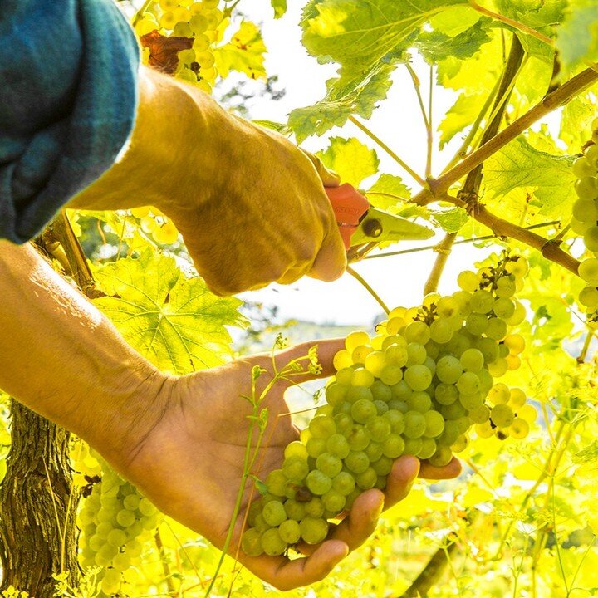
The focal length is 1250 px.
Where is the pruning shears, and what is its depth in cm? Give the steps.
Pixel: (368, 223)
Opposite edges: (328, 198), (428, 237)
Apparent size = sqrt((428 - 328)^2 + (237 - 198)^2) = 107 px
True size: about 6.9 cm
Depth = focal length * true size / apparent size = 1250 * 6.9 / 107 = 80.6 cm
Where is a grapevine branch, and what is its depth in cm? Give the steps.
Pixel: (476, 173)
Opposite edges: (428, 292), (518, 41)
Apparent size = sqrt((518 - 428)^2 + (292 - 41)^2) = 267 px
True size: about 17.0 cm
Depth = focal length * true size / apparent size = 1250 * 17.0 / 267 = 79.6 cm
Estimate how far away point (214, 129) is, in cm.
67.3
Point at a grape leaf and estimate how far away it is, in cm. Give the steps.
Pixel: (167, 312)
Opposite edges: (99, 269), (228, 352)
Apparent size = sqrt((228 - 99)^2 + (352 - 269)^2) = 153 px
True size: about 11.3 cm
Depth = focal length * true size / apparent size = 1250 * 11.3 / 153 = 92.3 cm
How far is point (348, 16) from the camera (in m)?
0.712
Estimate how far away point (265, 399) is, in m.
0.822
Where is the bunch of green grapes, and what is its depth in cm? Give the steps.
Pixel: (401, 405)
Opposite edges: (244, 547), (526, 271)
Apparent size = sqrt((526 - 244)^2 + (547 - 271)^2) = 395 px
True size: about 23.0 cm
Depth = focal length * true size / apparent size = 1250 * 23.0 / 395 = 72.8 cm
